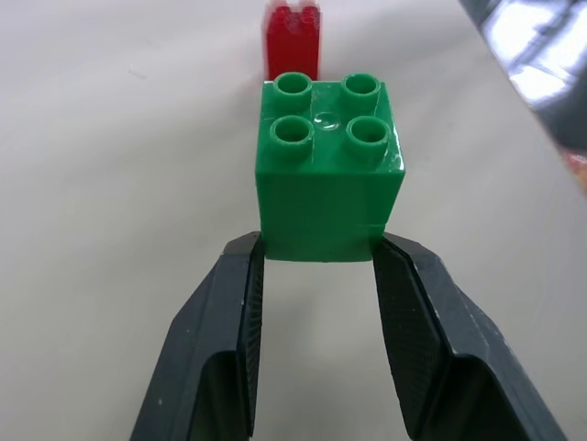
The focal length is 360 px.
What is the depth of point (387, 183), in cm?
7.9
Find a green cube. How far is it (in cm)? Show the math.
Position in the image: (328, 165)
Endpoints: (255, 166), (403, 168)
Apparent size = sqrt((403 - 255)**2 + (168 - 166)**2) = 148 px
True size ~ 3.2 cm
Depth = focal length * true size / apparent size = 360 * 3.2 / 148 = 7.8 cm
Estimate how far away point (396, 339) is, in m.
0.076
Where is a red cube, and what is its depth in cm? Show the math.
Position in the image: (293, 41)
Endpoints: (263, 40), (319, 40)
Apparent size = 319 - 263 = 56 px
True size ~ 3.3 cm
Depth = focal length * true size / apparent size = 360 * 3.3 / 56 = 21.2 cm
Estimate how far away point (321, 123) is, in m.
0.084
